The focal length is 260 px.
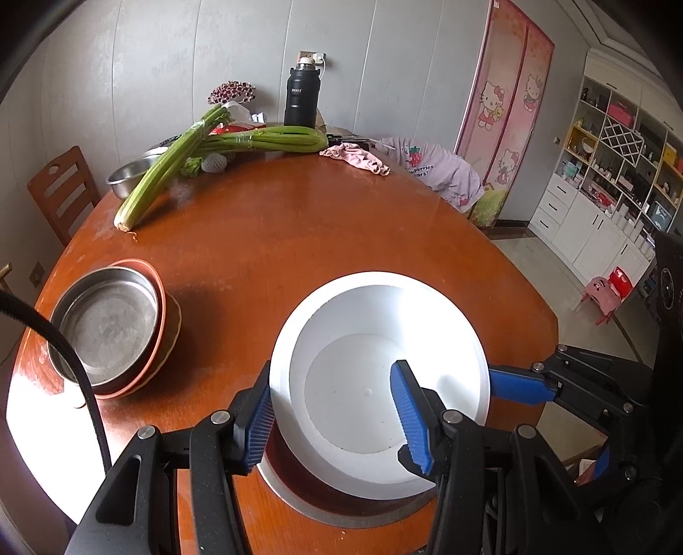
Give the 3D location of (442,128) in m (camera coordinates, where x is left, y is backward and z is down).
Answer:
(-0.648, -1.286, -1.061)

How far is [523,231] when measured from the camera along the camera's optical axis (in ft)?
7.870

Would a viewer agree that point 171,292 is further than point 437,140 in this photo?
No

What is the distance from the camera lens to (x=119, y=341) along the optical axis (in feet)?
0.597

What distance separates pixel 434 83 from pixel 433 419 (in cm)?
166.2

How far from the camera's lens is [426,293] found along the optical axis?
13.5 centimetres

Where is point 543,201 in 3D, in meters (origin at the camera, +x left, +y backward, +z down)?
(-2.336, -2.164, -1.114)

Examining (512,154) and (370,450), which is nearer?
(370,450)

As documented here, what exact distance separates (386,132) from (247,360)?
56.36 inches

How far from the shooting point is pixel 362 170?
60.1 cm

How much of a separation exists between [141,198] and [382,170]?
0.540 meters

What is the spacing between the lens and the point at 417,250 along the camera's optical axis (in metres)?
0.384

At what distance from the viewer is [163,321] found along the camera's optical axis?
0.630 feet

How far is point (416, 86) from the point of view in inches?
40.52

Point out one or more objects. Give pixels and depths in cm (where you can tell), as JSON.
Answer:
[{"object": "wooden chair", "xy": [60, 188]}, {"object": "black flask", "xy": [301, 98], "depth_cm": 60.5}, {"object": "steel dish", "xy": [107, 325]}, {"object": "pink cloth", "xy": [357, 156], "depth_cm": 60.9}, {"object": "white bowl", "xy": [376, 316], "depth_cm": 14.8}, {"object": "round wooden table", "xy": [299, 222], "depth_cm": 39.4}]

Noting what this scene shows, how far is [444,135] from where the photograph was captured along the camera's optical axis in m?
1.326

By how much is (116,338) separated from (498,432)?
0.956ft

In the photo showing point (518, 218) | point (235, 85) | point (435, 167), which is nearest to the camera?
point (235, 85)
